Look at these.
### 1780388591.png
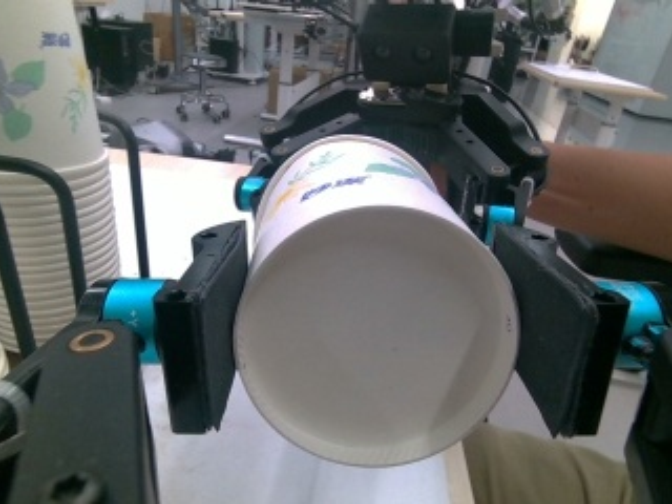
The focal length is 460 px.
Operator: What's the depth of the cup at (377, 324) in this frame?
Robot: 8.7 centimetres
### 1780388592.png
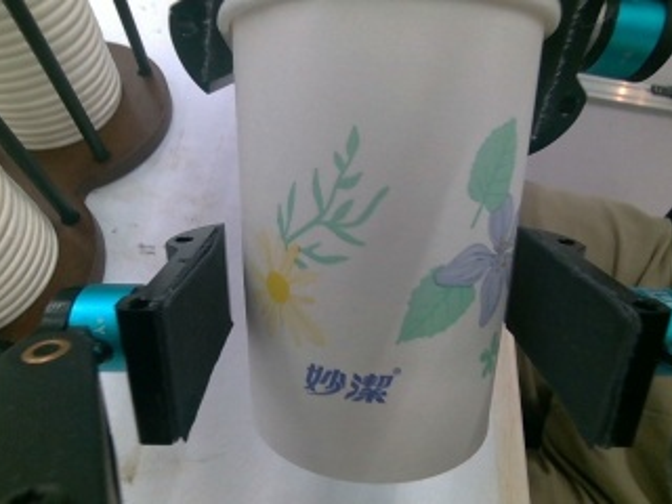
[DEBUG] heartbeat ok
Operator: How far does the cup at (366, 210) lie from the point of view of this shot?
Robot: 6.8 centimetres
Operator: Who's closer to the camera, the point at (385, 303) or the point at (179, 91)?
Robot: the point at (385, 303)
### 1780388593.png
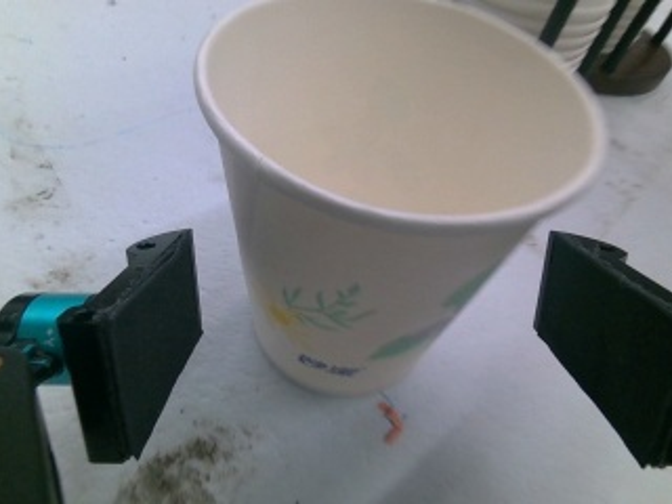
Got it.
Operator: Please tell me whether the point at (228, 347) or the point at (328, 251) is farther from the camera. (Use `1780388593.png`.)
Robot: the point at (228, 347)
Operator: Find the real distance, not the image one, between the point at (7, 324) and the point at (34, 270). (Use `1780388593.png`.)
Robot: 7.7 centimetres
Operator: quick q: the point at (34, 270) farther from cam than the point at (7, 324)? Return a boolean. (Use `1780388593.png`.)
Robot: true
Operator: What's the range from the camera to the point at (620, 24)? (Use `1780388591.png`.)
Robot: 367.0 centimetres
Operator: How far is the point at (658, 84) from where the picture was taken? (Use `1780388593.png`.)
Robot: 26.6 centimetres
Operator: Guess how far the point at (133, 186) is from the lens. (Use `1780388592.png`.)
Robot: 23.5 centimetres
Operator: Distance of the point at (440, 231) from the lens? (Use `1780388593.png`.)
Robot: 6.4 centimetres
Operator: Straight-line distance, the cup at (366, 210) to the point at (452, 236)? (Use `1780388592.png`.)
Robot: 1.4 centimetres
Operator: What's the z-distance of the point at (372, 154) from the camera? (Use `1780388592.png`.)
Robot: 6.5 centimetres
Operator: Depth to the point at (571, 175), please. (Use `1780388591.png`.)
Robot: 32.3 centimetres
